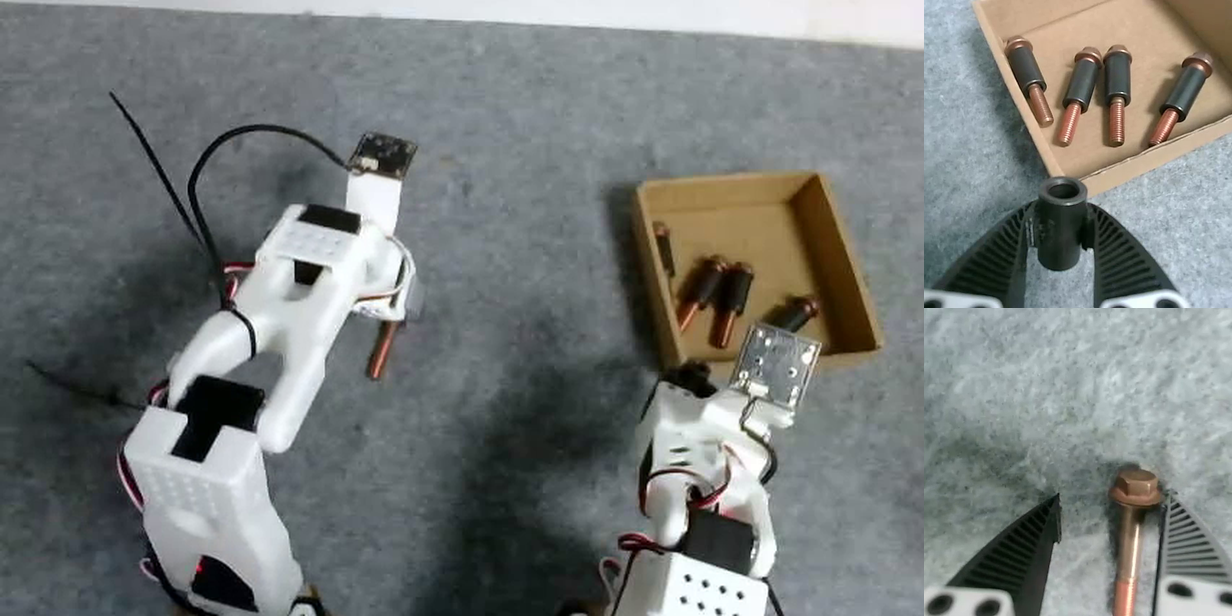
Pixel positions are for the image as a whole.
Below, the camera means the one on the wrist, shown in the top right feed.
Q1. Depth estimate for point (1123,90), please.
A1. That's 18.4 cm.

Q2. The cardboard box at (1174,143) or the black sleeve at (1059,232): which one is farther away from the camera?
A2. The cardboard box, it's more distant.

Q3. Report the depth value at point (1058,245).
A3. I'd estimate 11.5 cm.

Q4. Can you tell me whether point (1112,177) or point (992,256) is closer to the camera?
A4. Closer: point (992,256)

